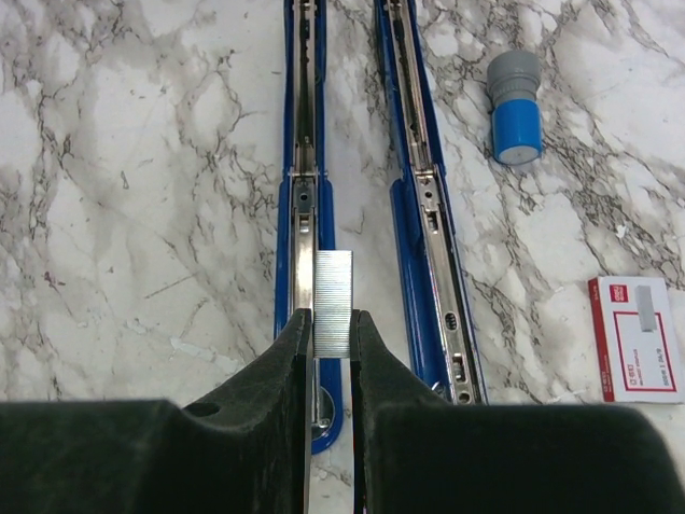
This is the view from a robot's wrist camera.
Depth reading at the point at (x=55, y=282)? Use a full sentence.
The distance between the lens and the point at (x=55, y=282) is 267 mm.

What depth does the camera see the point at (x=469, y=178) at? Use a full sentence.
In this image, the depth of the point at (x=469, y=178) is roughly 290 mm.

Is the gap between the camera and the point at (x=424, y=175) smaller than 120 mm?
nope

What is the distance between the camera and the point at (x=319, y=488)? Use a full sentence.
From where the picture was taken, the point at (x=319, y=488) is about 232 mm away.

